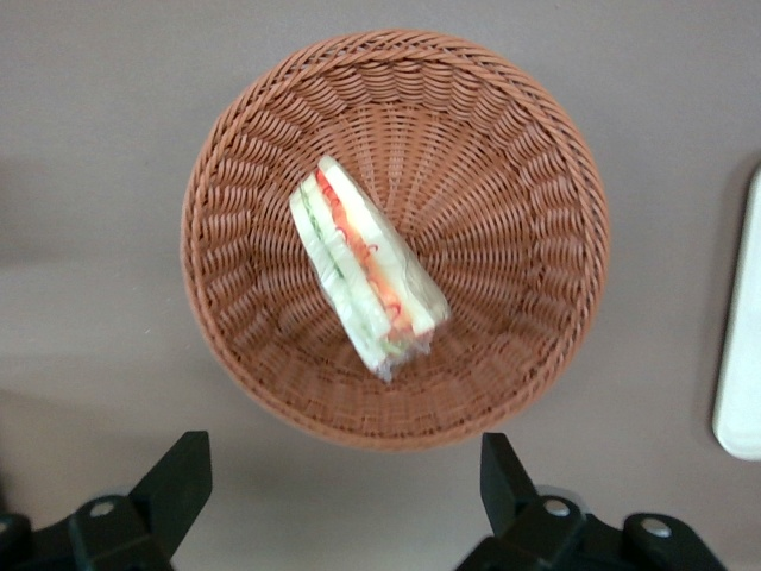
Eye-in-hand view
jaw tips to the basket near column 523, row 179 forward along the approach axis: 195 mm.
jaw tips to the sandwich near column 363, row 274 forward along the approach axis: 120 mm.
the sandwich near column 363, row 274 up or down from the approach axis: Up.
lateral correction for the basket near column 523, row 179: Right.
